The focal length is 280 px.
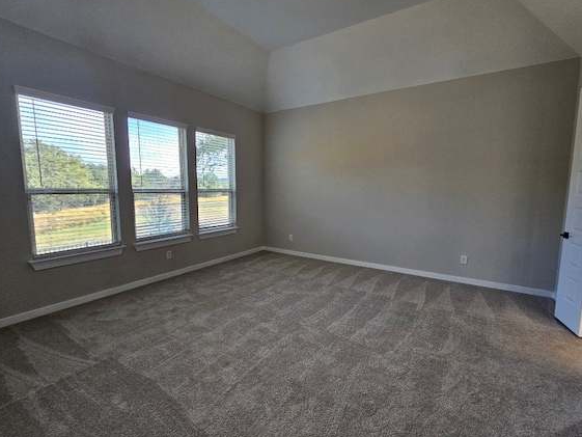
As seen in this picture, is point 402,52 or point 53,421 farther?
point 402,52

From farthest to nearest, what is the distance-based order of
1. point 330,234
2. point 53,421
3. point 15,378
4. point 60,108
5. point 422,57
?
1. point 330,234
2. point 422,57
3. point 60,108
4. point 15,378
5. point 53,421

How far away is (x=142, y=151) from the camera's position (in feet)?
12.5

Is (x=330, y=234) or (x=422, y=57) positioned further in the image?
(x=330, y=234)

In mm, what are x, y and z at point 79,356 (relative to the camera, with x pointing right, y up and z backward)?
(-1728, -1131, -2333)

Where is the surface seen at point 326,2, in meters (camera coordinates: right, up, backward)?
(0.40, 2.42, -3.08)

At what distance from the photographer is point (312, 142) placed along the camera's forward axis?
16.8ft

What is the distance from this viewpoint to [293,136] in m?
5.36

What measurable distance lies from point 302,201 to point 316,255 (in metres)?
1.08

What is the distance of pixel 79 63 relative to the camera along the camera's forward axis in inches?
123

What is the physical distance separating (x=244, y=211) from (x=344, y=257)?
214 cm

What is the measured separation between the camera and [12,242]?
284 centimetres

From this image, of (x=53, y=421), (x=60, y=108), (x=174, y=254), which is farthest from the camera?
(x=174, y=254)

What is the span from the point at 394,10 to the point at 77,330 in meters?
4.84

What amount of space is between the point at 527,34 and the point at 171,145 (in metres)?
4.67

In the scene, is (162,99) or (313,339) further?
(162,99)

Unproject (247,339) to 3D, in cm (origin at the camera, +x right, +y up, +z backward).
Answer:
(-39, -111, -254)

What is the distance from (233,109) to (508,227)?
4.67m

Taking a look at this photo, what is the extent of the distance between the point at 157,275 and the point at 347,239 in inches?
122

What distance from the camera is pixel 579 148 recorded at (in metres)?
2.66

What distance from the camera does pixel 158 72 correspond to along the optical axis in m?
3.77

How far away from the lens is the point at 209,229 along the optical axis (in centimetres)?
484

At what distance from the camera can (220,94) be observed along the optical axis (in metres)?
4.65
